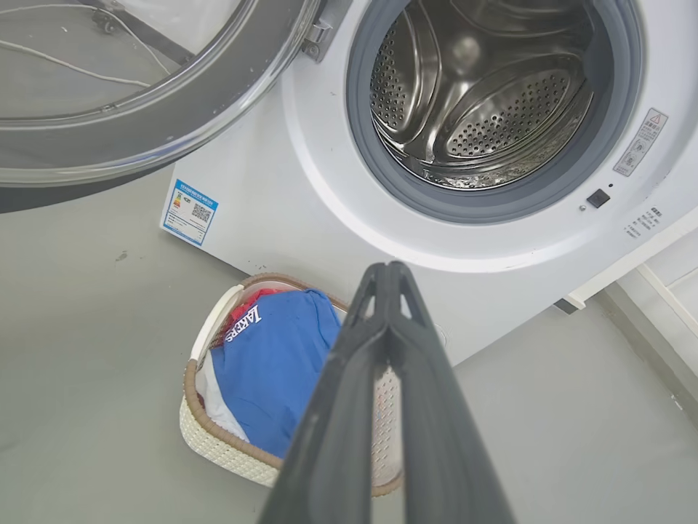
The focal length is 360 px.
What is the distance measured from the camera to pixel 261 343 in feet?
1.574

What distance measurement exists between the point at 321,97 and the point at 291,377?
35.8 centimetres

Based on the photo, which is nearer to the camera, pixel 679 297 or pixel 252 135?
pixel 252 135

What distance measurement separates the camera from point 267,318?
1.613ft

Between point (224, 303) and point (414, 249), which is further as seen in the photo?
point (414, 249)

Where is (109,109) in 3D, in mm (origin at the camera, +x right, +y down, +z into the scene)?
(-187, -120, 294)

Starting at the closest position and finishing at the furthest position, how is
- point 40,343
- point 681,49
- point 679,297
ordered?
point 681,49 < point 40,343 < point 679,297

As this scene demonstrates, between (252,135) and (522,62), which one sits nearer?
(252,135)

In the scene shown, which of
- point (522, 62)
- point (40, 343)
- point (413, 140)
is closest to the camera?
point (40, 343)

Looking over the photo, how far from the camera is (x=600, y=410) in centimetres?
100.0

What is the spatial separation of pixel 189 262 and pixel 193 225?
0.078 metres

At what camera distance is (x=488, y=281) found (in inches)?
21.47

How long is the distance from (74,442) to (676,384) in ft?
6.602

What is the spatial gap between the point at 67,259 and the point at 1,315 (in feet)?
0.365

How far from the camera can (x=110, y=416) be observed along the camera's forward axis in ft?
1.521

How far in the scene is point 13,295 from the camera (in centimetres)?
49.7

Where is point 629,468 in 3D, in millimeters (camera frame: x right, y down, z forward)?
(774, 578, 890)

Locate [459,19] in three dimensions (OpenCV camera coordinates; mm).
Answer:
(212, -469, 647)

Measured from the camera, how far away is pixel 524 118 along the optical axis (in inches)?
29.00

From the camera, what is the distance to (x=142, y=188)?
2.300ft

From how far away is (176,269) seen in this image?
0.630 metres

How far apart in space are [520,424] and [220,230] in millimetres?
769

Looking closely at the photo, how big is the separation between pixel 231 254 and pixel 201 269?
6.5 cm
